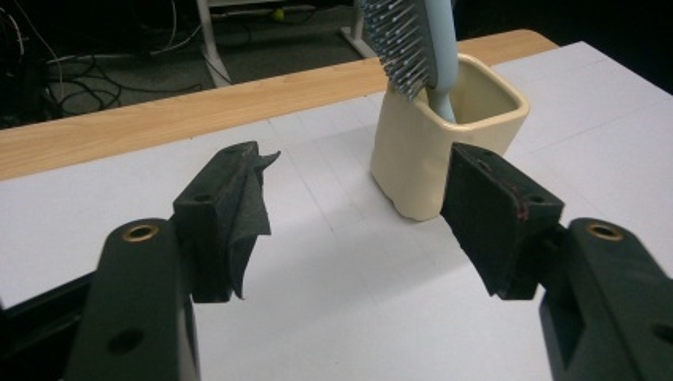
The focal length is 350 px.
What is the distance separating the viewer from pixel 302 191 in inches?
12.14

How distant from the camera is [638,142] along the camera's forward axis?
40.2 cm

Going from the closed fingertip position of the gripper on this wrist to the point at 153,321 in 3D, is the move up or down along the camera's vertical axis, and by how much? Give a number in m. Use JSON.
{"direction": "down", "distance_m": 0.025}

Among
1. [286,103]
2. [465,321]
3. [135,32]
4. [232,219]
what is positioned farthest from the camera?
[135,32]

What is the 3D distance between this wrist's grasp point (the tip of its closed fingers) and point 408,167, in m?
0.156

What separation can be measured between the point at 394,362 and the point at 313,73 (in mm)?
365

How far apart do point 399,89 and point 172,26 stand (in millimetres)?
1775

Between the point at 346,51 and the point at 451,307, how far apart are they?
68.21 inches

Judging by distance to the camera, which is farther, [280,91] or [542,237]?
[280,91]

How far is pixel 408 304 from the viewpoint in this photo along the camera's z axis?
0.824 feet

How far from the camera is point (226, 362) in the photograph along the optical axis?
215mm

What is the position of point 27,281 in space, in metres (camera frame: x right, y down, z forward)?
(-0.212, 0.062, 0.234)

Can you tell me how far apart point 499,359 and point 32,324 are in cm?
25.4

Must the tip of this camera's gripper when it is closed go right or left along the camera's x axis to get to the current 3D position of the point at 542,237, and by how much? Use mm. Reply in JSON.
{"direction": "right", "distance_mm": 43}

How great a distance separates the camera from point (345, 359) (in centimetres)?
22.3

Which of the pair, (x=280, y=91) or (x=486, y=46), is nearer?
(x=280, y=91)

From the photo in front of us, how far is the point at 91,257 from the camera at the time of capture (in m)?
0.249

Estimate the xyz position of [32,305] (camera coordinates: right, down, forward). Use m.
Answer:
(-0.056, 0.021, 0.062)

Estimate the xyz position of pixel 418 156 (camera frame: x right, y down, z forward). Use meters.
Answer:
(0.057, -0.024, 0.241)

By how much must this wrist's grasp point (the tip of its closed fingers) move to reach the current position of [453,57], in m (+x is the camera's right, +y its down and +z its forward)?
(0.065, -0.075, 0.099)

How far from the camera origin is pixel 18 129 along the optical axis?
348 mm

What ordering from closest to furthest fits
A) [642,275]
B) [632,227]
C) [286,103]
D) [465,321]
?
1. [642,275]
2. [465,321]
3. [632,227]
4. [286,103]

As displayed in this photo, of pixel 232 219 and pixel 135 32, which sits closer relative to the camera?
pixel 232 219

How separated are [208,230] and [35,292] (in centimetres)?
23.8

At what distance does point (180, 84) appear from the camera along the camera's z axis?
57.49 inches

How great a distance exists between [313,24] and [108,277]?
210.9 centimetres

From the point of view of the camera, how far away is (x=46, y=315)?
6.3 centimetres
